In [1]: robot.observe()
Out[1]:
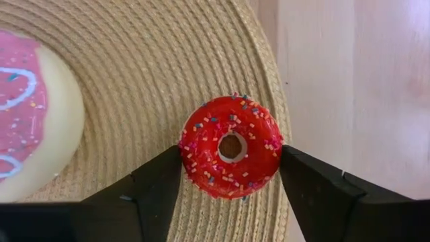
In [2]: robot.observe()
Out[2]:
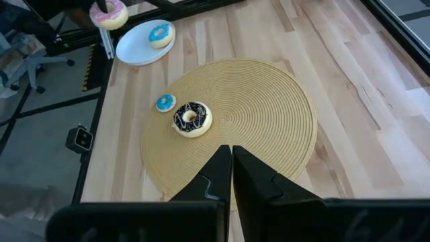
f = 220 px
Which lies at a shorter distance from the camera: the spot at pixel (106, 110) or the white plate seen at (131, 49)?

the spot at pixel (106, 110)

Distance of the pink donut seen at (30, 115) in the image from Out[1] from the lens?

8.8 cm

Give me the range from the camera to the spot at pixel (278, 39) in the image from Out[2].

56.1 cm

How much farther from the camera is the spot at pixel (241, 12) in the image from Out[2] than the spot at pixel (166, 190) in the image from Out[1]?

58.5 cm

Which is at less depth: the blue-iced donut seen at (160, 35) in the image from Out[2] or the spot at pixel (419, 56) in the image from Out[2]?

the spot at pixel (419, 56) in the image from Out[2]

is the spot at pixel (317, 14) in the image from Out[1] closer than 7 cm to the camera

no

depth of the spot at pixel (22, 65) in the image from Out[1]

8.9 cm

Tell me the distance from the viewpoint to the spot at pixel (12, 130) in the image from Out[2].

191.9 cm

